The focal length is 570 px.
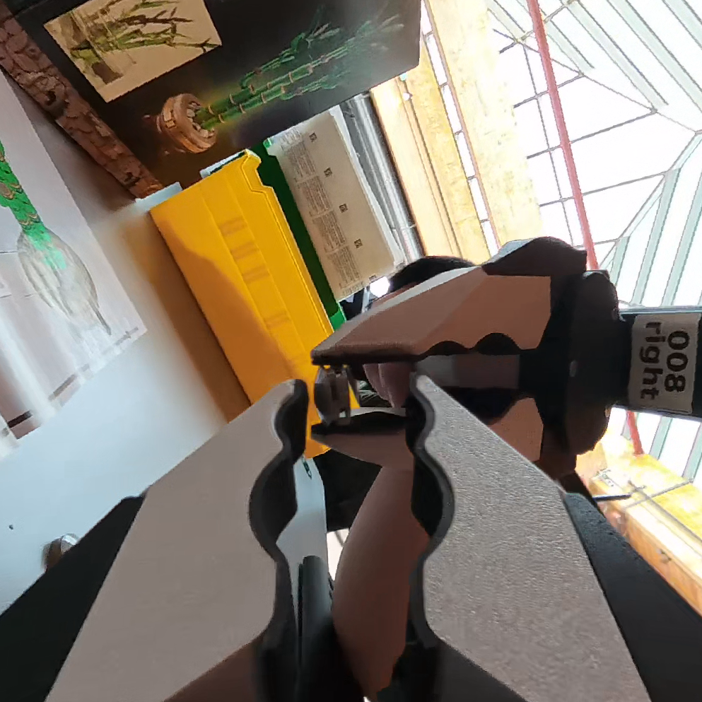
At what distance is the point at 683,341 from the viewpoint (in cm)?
22.2

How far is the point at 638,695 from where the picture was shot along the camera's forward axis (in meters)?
0.059

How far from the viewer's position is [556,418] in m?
0.215

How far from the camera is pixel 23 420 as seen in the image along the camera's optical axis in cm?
21.0

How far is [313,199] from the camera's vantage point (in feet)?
2.920

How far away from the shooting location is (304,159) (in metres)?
0.898

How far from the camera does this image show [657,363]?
232mm

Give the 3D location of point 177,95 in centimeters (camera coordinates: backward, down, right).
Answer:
(-42.3, -16.9, -11.8)

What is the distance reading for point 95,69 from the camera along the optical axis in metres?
0.377

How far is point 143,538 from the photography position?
8.4 cm
